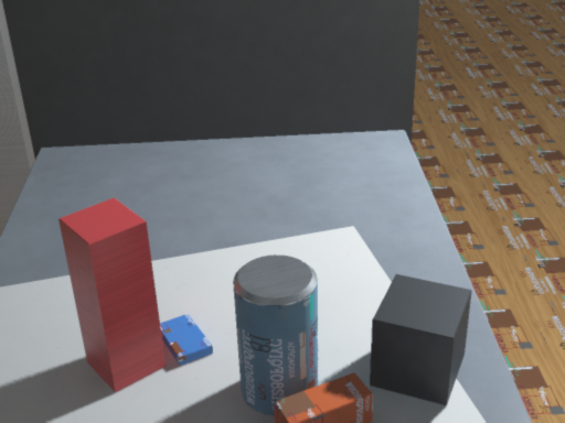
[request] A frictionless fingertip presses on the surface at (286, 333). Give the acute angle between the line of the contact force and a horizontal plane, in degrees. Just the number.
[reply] 0
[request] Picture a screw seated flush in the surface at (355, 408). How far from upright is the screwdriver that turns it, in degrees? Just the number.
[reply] 89
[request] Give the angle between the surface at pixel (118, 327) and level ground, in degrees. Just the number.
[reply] 90
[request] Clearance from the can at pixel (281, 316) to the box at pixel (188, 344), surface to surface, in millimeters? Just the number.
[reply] 46
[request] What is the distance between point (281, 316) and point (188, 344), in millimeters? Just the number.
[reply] 156
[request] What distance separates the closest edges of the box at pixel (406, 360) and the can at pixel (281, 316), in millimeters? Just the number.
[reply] 44
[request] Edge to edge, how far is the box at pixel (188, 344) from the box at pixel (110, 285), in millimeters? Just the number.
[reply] 11
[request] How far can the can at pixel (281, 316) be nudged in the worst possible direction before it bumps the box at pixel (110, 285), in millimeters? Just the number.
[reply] 75
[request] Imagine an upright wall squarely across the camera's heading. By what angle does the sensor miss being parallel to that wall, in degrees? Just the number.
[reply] 31
